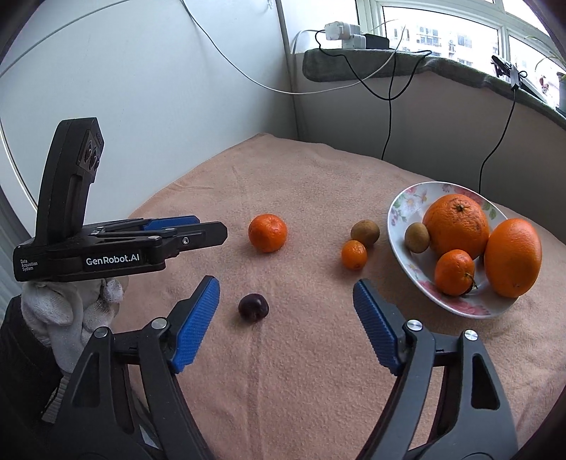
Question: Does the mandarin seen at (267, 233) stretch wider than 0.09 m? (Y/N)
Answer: N.

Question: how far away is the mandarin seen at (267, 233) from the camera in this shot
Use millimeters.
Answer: About 215 mm.

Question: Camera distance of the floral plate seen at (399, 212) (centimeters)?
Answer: Looks like 20.7 cm.

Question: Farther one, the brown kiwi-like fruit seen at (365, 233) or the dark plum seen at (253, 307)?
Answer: Looks like the brown kiwi-like fruit.

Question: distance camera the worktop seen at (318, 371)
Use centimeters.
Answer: Close to 13.3 cm.

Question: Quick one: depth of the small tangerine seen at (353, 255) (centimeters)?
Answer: The depth is 18.9 cm.

